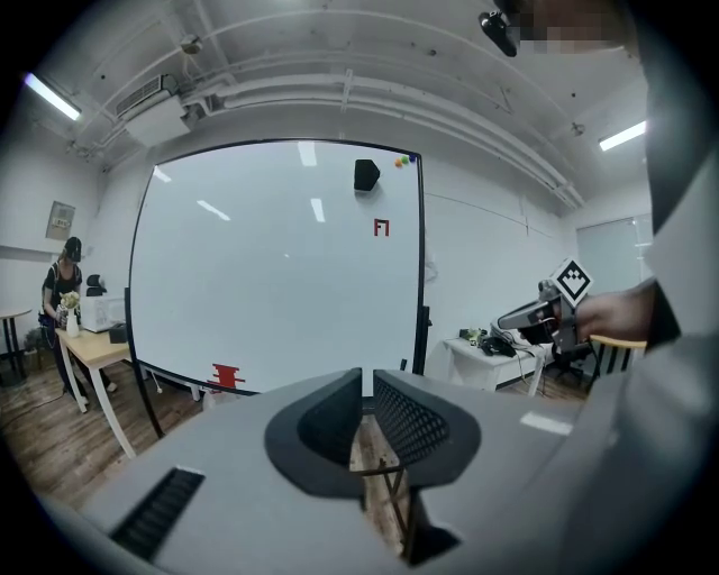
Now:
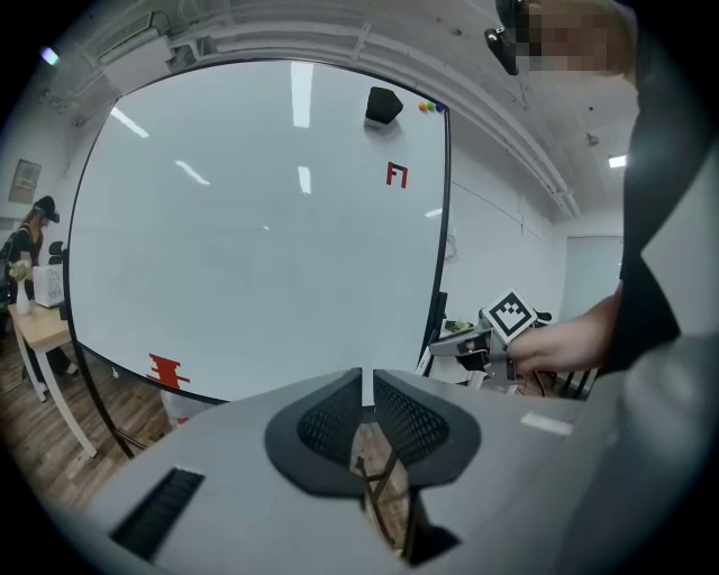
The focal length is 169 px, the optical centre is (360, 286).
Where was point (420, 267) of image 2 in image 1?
[405, 291]
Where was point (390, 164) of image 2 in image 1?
[376, 220]
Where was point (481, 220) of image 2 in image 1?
[483, 230]
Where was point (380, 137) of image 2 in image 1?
[366, 200]
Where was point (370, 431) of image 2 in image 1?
hidden
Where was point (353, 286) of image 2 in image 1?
[357, 308]
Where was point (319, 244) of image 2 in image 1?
[333, 283]
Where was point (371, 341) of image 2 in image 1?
[374, 346]
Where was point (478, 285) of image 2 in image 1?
[487, 293]
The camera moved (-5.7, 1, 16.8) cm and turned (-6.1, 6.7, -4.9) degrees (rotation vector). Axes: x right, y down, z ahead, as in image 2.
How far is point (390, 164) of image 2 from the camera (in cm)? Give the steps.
Match in image 1: (376, 220)
Lens distortion: too large to triangulate
Estimated depth ≈ 32.4 cm
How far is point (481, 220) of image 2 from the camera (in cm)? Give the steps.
Match in image 1: (483, 230)
Lens distortion: too large to triangulate
Estimated depth ≈ 152.8 cm
